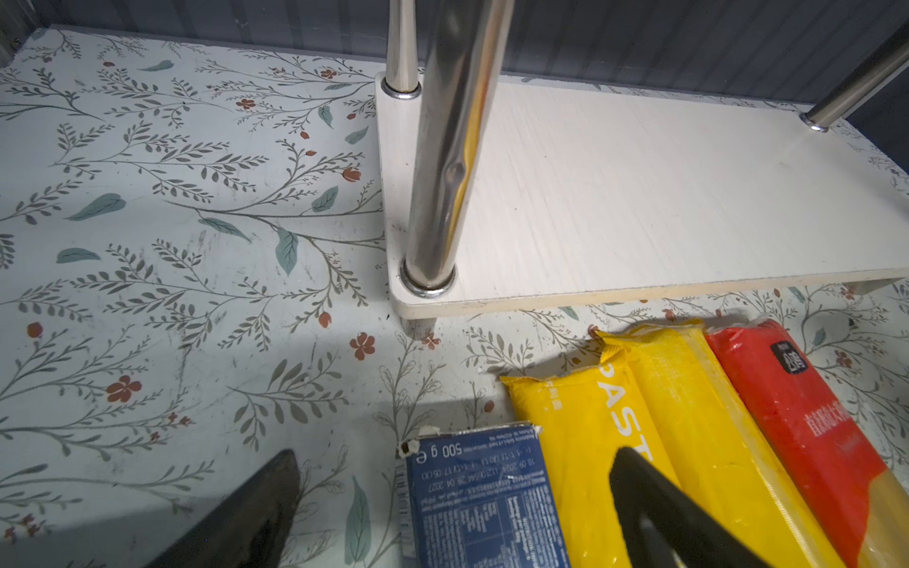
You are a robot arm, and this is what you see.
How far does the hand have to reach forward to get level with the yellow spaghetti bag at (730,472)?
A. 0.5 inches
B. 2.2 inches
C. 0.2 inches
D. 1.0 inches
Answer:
B
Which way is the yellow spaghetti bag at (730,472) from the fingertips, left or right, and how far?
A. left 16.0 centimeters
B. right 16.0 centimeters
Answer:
B
